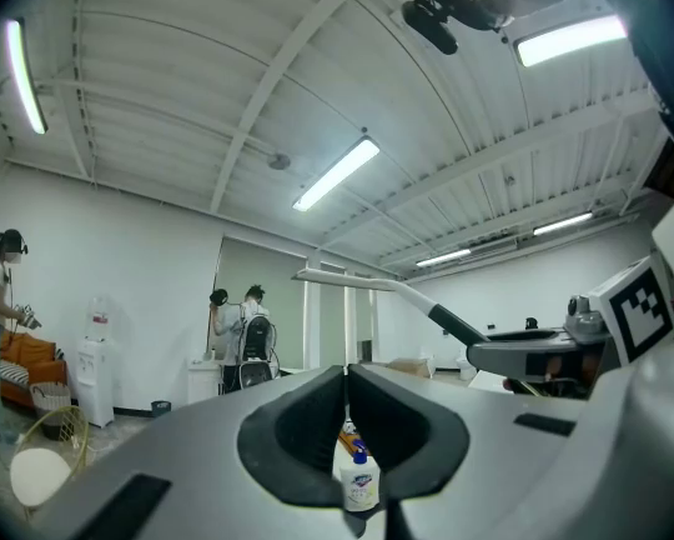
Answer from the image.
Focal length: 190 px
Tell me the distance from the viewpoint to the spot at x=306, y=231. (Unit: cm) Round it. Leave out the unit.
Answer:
328
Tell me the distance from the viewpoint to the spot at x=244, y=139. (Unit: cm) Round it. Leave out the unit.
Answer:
132
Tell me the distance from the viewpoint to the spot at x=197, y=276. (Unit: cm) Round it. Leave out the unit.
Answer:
217
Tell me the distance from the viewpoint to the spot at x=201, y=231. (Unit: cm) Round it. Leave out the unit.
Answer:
231
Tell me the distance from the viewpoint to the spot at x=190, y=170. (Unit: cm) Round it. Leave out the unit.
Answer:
175
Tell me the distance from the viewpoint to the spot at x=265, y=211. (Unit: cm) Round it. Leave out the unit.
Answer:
270
